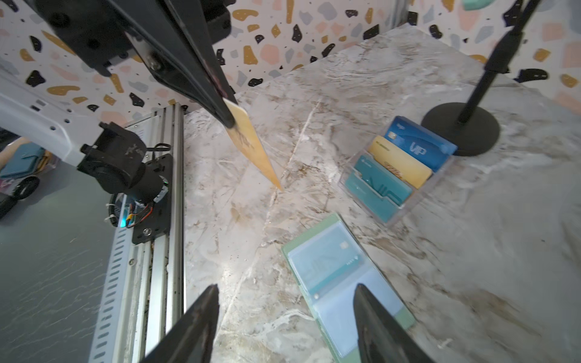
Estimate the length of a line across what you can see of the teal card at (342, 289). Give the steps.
Real size ≈ 10.4 cm
Opposite edges: (311, 312), (376, 266)
Size in pixels = √((376 − 311)² + (312 − 266)²) = 80 px
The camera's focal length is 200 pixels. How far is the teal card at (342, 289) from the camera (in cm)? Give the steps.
Depth = focal length × real size / size in pixels = 200 × 10.4 / 80 = 26.0 cm
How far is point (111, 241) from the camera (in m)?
0.394
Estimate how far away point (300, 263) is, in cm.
29.4
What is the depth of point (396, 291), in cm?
26.1
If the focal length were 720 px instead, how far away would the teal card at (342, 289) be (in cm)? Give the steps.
Depth = focal length × real size / size in pixels = 720 × 10.4 / 80 = 93.6 cm
